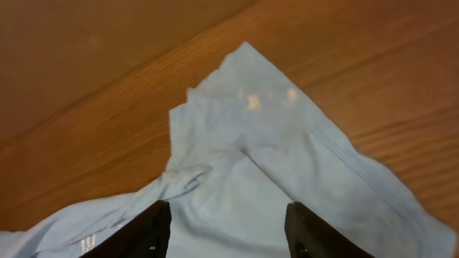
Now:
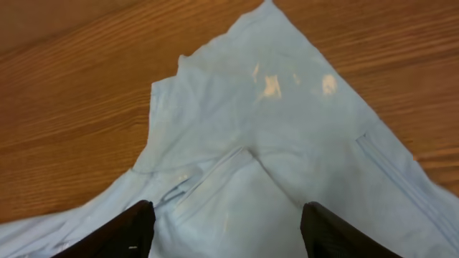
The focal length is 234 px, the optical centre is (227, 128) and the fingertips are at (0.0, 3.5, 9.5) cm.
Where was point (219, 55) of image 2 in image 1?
[215, 84]
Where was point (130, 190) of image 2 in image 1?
[163, 186]
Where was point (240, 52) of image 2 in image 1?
[229, 81]
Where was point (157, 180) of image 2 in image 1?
[180, 175]
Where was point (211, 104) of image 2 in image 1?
[213, 119]
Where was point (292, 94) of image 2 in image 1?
[267, 106]
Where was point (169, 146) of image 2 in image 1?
[187, 152]
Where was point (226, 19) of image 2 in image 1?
[217, 59]
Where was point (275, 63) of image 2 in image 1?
[254, 85]
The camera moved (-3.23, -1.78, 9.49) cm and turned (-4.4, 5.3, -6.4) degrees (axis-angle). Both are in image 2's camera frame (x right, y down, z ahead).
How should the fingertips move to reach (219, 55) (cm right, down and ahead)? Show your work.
In image 1: (215, 84)
Lens distortion: small
Without the rotation = (215, 84) rotated by (4.4, -5.3, 6.4) degrees = (199, 62)
Parallax in x = 199 - 219 = -20 px
Pixels from centre = 199 - 227 = -28 px
Depth = (focal length * move right - pixels from centre * move ahead) / parallax = (234 * (-3.23) - (-28) * 9.49) / (-20) = (-755.82 - (-265.72)) / (-20) = -490.1 / (-20) = 24.5 cm
Right of the camera = (x - centre x) * depth / focal length = (219 - 227) * 24.5 / 234 = -0.8 cm
Down from the camera = (y - centre y) * depth / focal length = (55 - 128) * 24.5 / 234 = -7.6 cm
From the fingertips = (right, down, depth) - fingertips = (-0.8, -7.6, 24.5) - (0.0, 3.5, 9.5) = (-0.8, -11.1, 15.0) cm
Between the fingers? no
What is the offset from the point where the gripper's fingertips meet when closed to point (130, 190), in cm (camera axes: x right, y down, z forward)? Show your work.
In image 1: (163, 186)
Lens distortion: small
Without the rotation = (163, 186) rotated by (4.4, -5.3, 6.4) degrees = (135, 160)
Parallax in y = 160 - 190 = -30 px
Pixels from centre = 160 - 128 = 32 px
Depth = (focal length * move down - pixels from centre * move ahead) / parallax = (234 * (-1.78) - 32 * 9.49) / (-30) = (-416.52 - 303.68) / (-30) = -720.2 / (-30) = 24.0 cm
Right of the camera: about -10.1 cm
Down from the camera: about 6.5 cm
From the fingertips = (right, down, depth) - fingertips = (-10.1, 6.5, 24.0) - (0.0, 3.5, 9.5) = (-10.1, 3.0, 14.5) cm
Between the fingers? no
